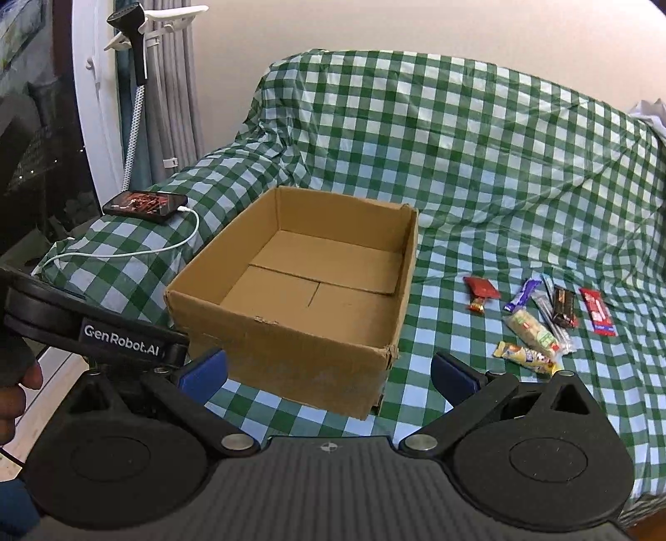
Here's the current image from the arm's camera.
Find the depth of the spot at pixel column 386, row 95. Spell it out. sixty-six centimetres
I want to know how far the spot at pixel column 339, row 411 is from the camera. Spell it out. thirty-six centimetres
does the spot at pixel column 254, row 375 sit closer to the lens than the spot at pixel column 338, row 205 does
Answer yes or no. yes
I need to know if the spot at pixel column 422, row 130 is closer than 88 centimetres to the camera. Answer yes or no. yes
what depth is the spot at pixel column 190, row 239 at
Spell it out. forty-seven centimetres
